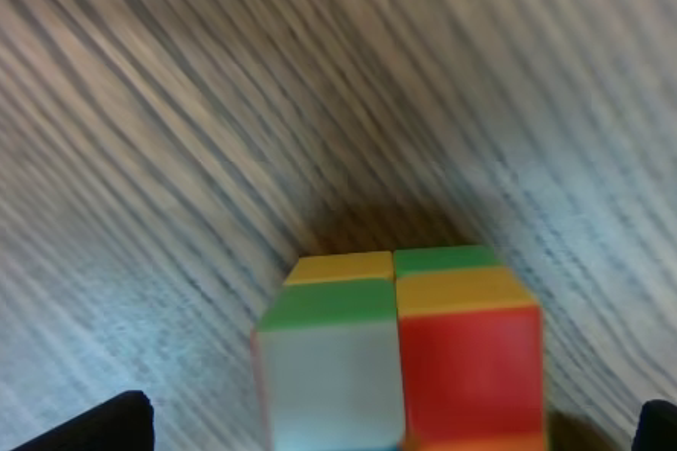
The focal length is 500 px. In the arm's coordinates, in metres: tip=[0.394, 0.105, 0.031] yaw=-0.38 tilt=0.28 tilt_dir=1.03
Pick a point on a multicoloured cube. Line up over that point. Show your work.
Multicoloured cube: at (398, 334)
Spot straight below the gripper: (393, 417)
Offset right in the picture ≈ 0.000 m
Offset up in the picture ≈ 0.019 m
Picture right, in the arm's axes = (cos(yaw), sin(yaw)) = (cos(-0.38), sin(-0.38)) = (0.929, -0.371)
Picture up, in the arm's axes = (-sin(yaw), cos(yaw)) = (0.371, 0.929)
Move = offset right · picture right + offset up · picture up = 0.000 · (0.929, -0.371) + 0.019 · (0.371, 0.929) = (0.007, 0.018) m
New position = tip + move = (0.394, 0.105) + (0.007, 0.018) = (0.401, 0.123) m
Length of the move = √(0.007² + 0.018²) = 0.019 m
Lined up to begin with (within 0.02 m)? 0.019 < 0.02, so yes
